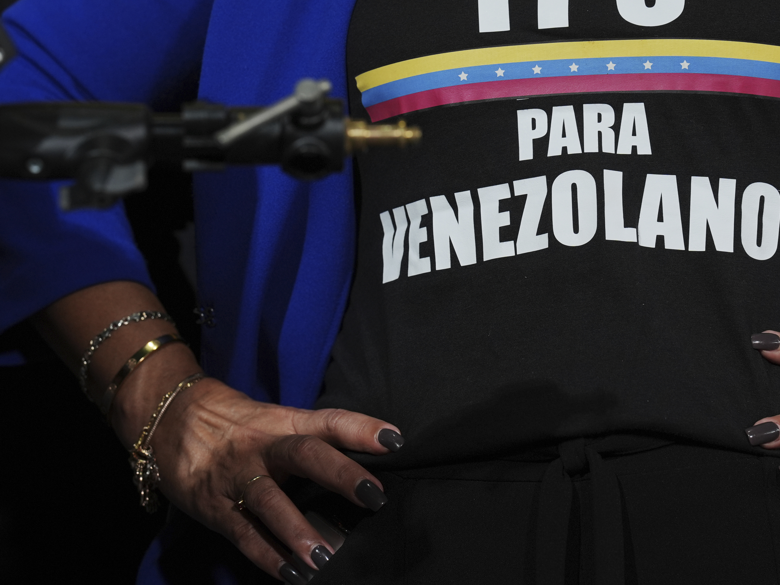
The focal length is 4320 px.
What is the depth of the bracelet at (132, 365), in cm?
249.5
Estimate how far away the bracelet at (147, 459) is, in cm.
248.5
